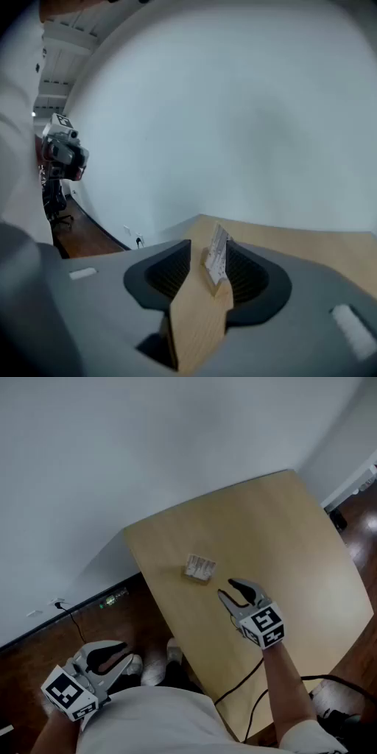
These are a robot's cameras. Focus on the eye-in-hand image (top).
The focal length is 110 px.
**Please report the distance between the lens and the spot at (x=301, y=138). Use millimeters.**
Roughly 239 mm.

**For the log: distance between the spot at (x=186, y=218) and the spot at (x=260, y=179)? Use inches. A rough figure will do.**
Roughly 16 in.

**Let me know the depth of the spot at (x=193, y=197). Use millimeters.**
Roughly 527 mm.

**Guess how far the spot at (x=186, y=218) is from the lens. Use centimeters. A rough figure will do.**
Roughly 59 cm.

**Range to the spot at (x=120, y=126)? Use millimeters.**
Roughly 672 mm.

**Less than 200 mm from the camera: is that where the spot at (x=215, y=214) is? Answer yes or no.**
No.

